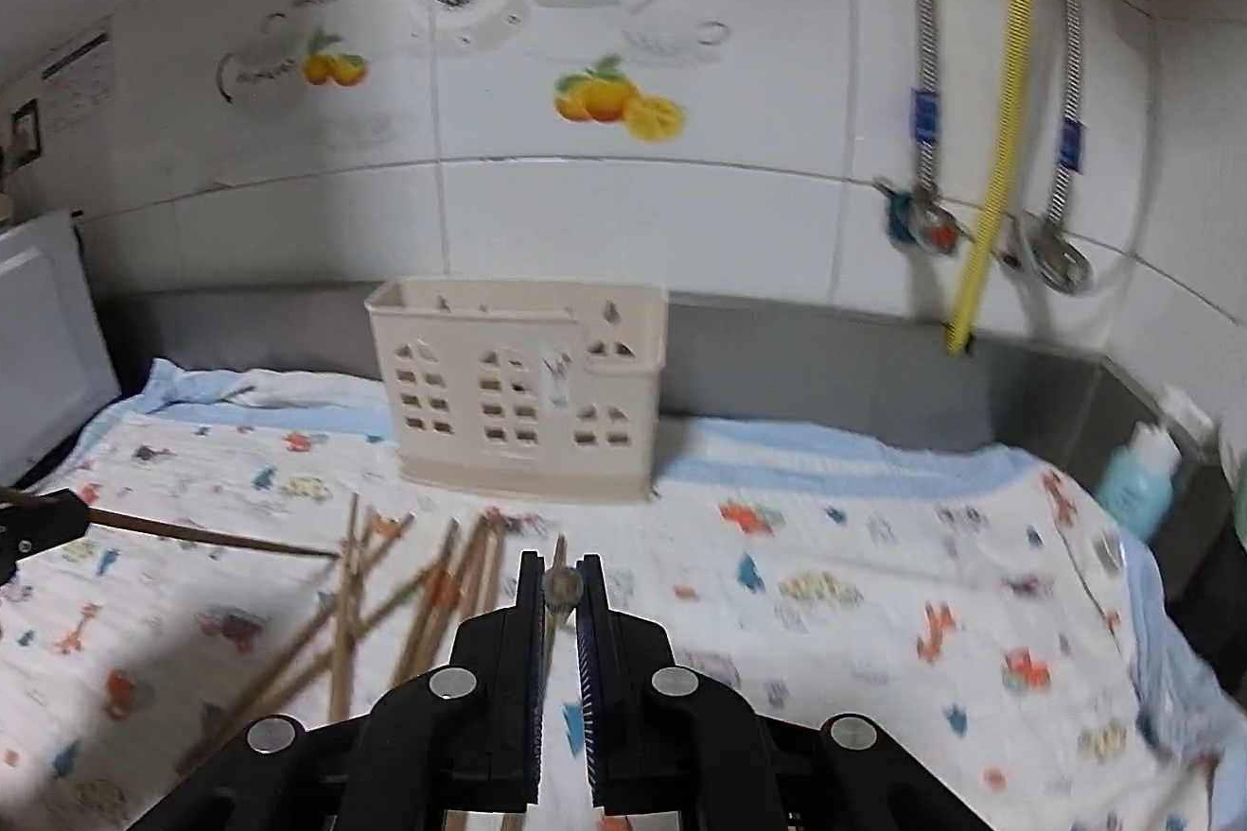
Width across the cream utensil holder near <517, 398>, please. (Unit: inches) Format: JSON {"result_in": 7.4}
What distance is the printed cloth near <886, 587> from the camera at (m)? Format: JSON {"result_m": 0.322}
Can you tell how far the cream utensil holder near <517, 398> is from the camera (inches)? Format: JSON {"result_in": 14.8}
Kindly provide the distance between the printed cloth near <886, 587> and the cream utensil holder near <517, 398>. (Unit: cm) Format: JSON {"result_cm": 27.3}
